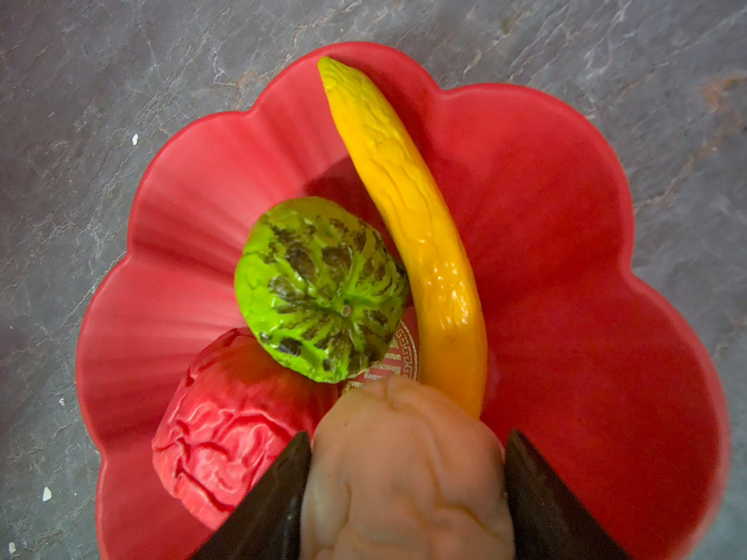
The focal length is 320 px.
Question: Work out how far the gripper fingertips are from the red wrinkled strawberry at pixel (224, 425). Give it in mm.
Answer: around 67mm

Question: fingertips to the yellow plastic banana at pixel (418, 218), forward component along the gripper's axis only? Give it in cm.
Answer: around 5.2cm

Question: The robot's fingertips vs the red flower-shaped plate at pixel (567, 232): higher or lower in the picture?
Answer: lower

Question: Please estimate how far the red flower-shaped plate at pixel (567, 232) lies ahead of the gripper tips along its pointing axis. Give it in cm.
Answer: around 4.8cm

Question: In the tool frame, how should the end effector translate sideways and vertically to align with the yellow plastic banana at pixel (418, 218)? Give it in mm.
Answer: right 7mm and up 51mm

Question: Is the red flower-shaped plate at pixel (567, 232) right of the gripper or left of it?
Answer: right

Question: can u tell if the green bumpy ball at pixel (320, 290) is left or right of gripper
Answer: left

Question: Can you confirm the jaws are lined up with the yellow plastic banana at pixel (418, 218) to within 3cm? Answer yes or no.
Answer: no

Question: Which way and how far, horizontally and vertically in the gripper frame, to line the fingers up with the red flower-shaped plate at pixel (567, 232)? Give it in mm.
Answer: right 62mm and up 47mm

